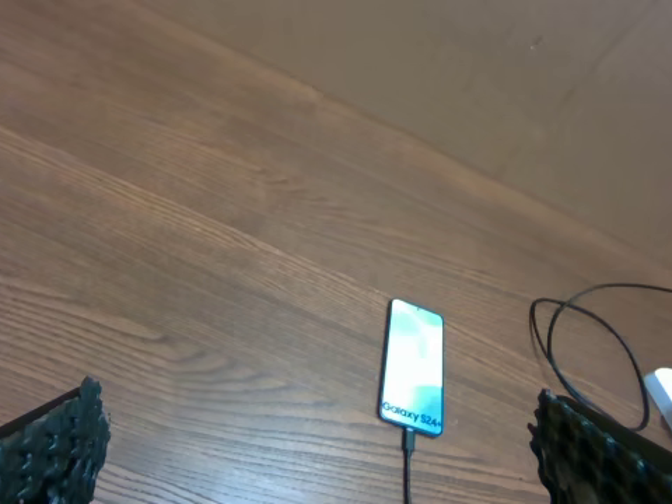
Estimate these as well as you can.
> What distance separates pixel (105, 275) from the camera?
About 45.1 cm.
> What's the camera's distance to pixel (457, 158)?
It's 85.2 cm away.
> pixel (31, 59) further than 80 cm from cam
no
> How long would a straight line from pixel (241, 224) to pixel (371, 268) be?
Somewhere around 17.7 cm.
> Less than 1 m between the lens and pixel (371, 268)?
yes
